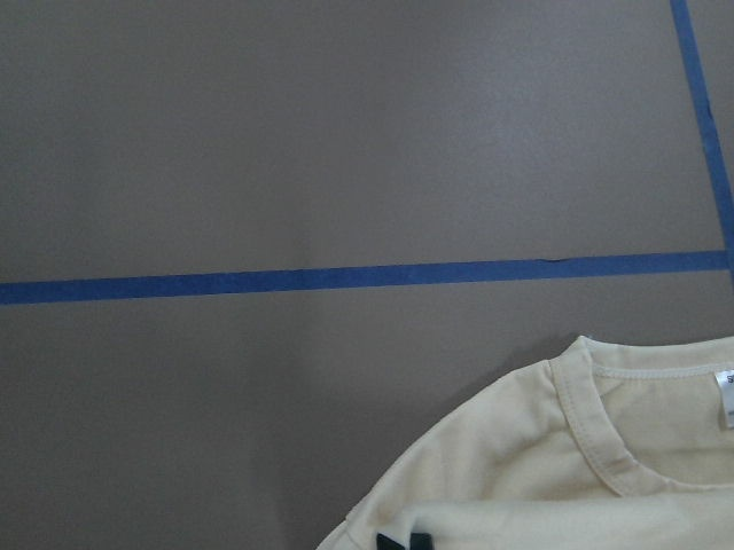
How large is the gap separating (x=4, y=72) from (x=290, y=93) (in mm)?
145

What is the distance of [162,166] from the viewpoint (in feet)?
0.855

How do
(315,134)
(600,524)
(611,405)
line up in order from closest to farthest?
(600,524), (611,405), (315,134)

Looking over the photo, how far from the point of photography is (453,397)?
248 mm

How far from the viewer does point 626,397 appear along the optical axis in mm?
250

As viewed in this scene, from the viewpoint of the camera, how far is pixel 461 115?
276 mm

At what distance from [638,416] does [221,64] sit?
267 millimetres

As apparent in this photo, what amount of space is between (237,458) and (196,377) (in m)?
0.041

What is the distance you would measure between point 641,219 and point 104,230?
0.868ft

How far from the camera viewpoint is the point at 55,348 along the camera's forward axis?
241mm

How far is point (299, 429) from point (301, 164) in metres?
0.127

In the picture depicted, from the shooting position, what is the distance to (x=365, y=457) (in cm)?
24.0

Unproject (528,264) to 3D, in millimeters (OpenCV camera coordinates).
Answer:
(79, -7, 263)

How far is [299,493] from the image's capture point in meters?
0.235

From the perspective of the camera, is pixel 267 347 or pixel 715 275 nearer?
pixel 267 347

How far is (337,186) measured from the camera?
0.264 m

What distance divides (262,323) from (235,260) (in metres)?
0.033

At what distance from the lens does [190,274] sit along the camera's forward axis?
0.823 ft

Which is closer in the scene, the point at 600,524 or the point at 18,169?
the point at 600,524

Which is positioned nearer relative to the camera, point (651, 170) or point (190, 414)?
point (190, 414)

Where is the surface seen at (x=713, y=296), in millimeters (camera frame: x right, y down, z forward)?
(173, 9, 266)

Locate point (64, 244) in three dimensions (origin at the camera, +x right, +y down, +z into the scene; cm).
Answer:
(-14.2, -1.6, 25.0)

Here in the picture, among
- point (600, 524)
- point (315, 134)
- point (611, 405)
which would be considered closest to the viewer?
point (600, 524)
